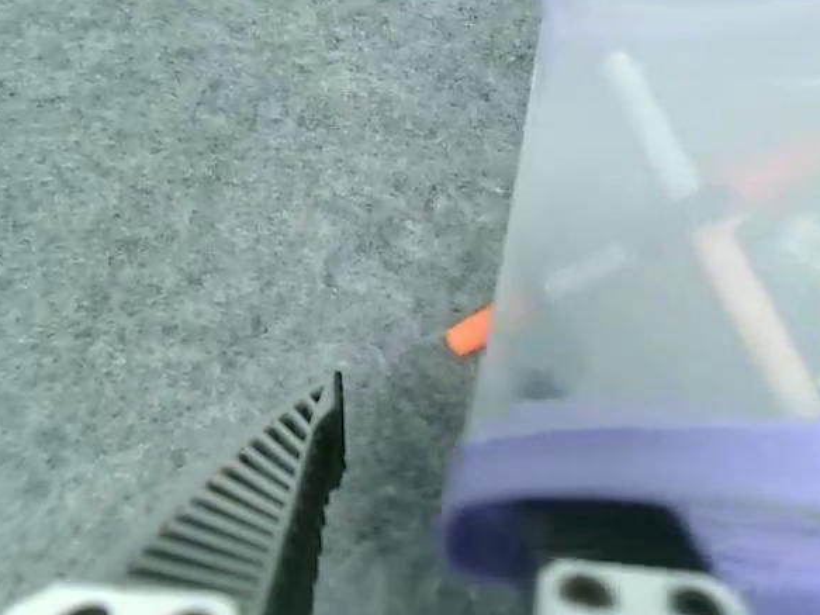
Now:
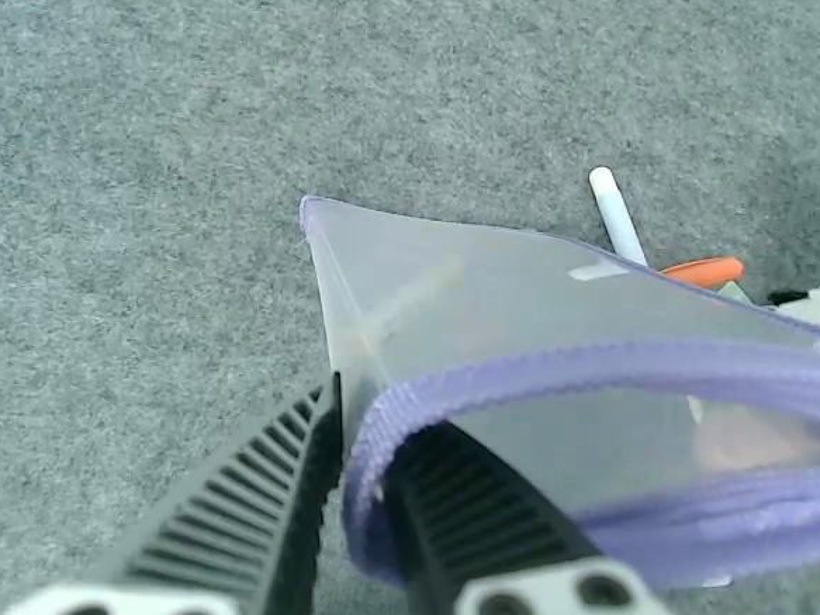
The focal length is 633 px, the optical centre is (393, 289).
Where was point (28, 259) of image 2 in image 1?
out of view
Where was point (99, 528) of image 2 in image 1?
out of view
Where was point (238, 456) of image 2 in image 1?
on the gripper
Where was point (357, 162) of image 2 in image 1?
[226, 138]
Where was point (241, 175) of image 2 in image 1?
[49, 188]
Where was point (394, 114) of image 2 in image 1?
[267, 69]
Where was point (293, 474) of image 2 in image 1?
on the gripper
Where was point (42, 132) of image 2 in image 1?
out of view
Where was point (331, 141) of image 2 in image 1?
[181, 118]
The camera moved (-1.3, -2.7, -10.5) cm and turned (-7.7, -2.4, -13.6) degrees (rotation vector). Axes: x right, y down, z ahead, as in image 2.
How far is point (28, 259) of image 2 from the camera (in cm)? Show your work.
Same point in image 1: out of view, so can't triangulate
Depth ≈ 27.5 cm
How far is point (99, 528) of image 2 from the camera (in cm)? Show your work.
Same point in image 1: out of view, so can't triangulate
Depth ≈ 25.4 cm
